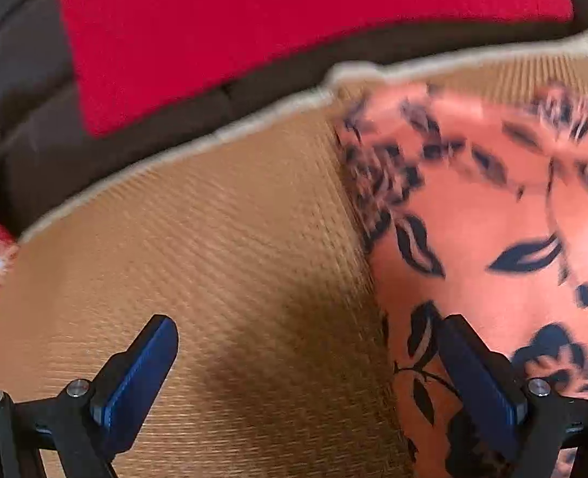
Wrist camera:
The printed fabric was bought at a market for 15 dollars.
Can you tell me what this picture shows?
Two dark gripper fingers with blue inner sides reach over a tan textured surface, with a coral cloth with dark floral print on the right and a bright red cloth at the top.
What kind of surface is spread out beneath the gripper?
A tan, woven-looking fabric surface
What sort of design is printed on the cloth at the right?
Dark flowers and leaves
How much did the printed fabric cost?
15 dollars
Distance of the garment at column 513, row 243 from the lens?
11.8 cm
